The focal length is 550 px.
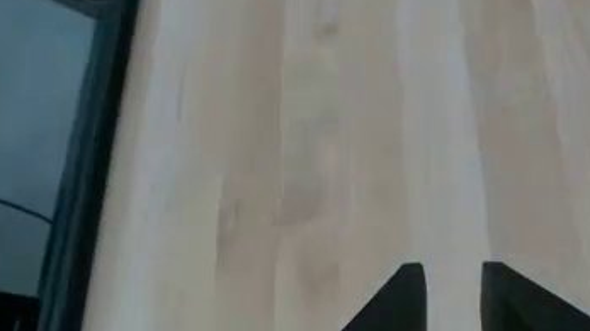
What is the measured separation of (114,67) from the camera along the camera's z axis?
0.53m

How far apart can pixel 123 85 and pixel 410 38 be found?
0.888 ft

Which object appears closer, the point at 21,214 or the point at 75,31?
the point at 21,214

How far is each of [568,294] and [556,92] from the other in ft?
0.40

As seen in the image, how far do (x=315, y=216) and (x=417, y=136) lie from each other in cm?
8.5

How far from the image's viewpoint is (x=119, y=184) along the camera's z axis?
478mm

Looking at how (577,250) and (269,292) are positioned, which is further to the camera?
(269,292)

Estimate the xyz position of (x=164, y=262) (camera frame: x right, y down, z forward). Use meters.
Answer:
(-0.092, 0.070, 0.419)

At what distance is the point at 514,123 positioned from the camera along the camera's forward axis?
320mm

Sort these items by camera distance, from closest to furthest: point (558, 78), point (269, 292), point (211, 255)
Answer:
point (558, 78), point (269, 292), point (211, 255)

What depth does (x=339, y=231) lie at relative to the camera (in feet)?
1.16

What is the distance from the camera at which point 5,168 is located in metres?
2.26

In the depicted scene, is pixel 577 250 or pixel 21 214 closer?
pixel 577 250

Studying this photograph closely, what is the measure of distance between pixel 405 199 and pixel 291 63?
0.513 ft

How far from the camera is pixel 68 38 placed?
242.6 centimetres

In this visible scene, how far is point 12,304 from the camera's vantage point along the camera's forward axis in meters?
1.85

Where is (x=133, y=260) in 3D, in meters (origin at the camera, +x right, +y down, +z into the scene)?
(-0.117, 0.071, 0.435)

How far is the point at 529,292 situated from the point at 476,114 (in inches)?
10.54

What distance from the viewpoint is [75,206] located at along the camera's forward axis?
1.537ft

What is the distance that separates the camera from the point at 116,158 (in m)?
0.49

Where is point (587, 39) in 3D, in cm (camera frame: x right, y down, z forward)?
(18.0, -7.9, 31.6)

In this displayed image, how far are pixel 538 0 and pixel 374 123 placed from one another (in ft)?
0.45

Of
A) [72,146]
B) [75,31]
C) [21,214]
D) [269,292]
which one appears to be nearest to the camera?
[269,292]
